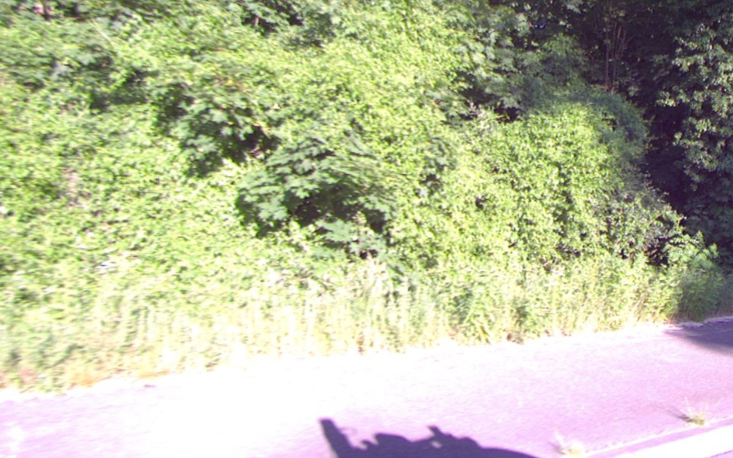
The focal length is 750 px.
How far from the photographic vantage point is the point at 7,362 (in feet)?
21.7

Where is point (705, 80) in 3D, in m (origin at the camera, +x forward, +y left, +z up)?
(13.60, -6.52, 2.77)

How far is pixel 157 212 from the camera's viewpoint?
10.4 meters

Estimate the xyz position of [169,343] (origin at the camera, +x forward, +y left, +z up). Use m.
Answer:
(7.10, 1.71, -0.99)

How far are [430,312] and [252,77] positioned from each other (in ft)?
11.8

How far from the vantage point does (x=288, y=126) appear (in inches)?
384

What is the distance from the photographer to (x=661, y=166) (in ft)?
52.9

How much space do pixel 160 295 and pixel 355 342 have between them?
1.98m

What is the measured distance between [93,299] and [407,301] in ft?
11.2

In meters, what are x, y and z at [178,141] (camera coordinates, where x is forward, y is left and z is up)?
(10.58, 2.44, 1.12)

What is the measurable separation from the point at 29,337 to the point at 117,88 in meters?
6.88

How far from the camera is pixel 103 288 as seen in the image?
818 cm

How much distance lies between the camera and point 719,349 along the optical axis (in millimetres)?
8003

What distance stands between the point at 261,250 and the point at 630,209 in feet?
19.4

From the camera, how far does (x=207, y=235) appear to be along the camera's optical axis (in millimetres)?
10257

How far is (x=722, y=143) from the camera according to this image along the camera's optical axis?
13450 mm

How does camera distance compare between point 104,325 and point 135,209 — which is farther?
point 135,209

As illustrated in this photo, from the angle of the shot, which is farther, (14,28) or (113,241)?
(14,28)

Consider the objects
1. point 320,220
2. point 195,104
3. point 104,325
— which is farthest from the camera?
point 320,220

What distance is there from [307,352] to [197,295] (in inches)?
57.0

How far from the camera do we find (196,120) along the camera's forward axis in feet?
32.2

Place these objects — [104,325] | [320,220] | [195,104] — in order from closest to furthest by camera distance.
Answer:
[104,325], [195,104], [320,220]

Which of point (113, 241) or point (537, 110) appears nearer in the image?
point (113, 241)
